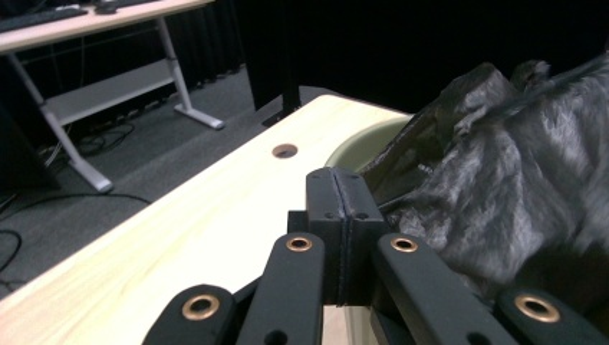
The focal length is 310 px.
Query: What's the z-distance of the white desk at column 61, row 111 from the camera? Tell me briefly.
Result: 167.9 cm.
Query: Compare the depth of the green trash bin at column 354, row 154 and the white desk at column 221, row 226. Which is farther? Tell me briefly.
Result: The white desk is the more distant one.
